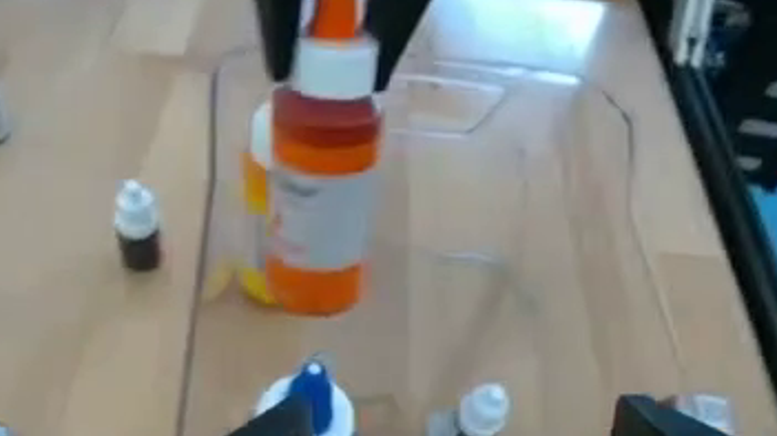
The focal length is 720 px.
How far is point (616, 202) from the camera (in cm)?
42.6
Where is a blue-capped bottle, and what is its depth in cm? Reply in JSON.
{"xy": [330, 392], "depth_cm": 19.0}
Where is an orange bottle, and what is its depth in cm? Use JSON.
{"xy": [324, 107], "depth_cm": 21.1}
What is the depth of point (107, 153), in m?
0.379
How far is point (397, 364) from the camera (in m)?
0.331
